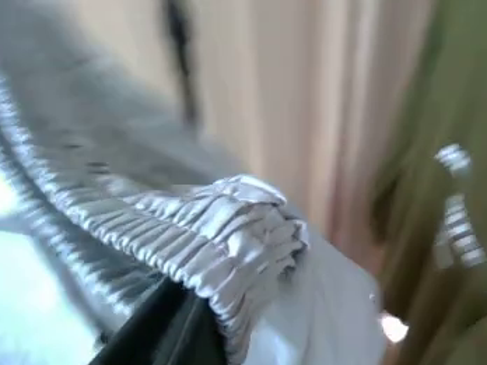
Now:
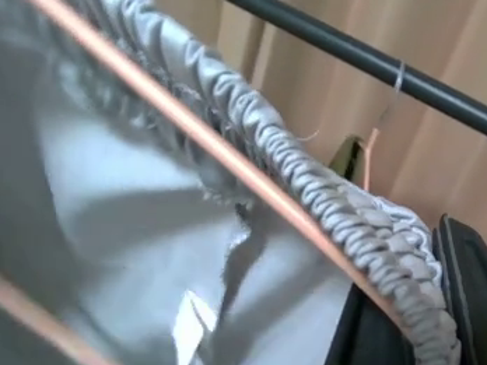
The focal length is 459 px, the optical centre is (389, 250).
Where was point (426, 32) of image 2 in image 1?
out of view
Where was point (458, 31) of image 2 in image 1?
out of view
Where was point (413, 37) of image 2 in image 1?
out of view
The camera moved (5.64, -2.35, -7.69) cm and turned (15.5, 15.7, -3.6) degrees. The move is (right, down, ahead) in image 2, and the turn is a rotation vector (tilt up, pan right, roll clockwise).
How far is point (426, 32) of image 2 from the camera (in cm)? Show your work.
Match in image 1: out of view, so can't triangulate
Depth ≈ 54.5 cm
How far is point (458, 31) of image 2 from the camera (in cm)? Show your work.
Match in image 1: out of view, so can't triangulate
Depth ≈ 53.8 cm
